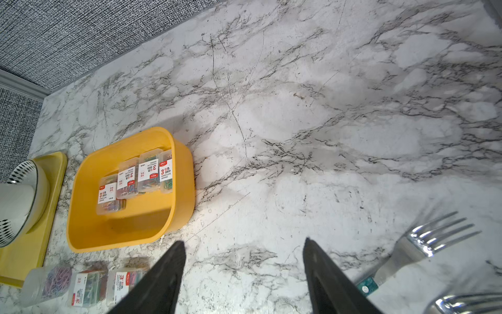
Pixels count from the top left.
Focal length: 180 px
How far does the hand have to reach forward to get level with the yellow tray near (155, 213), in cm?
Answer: 18 cm.
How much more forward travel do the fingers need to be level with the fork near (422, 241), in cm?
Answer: 7 cm.
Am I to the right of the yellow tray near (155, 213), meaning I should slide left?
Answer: Yes.
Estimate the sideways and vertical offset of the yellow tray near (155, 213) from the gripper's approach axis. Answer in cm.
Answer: 17 cm left / 15 cm down.
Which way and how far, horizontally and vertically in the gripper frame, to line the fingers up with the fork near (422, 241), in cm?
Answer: 19 cm right / 8 cm down.
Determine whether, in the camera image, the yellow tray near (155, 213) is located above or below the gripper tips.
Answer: Above.
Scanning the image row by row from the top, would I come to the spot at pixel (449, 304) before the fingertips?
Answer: No.
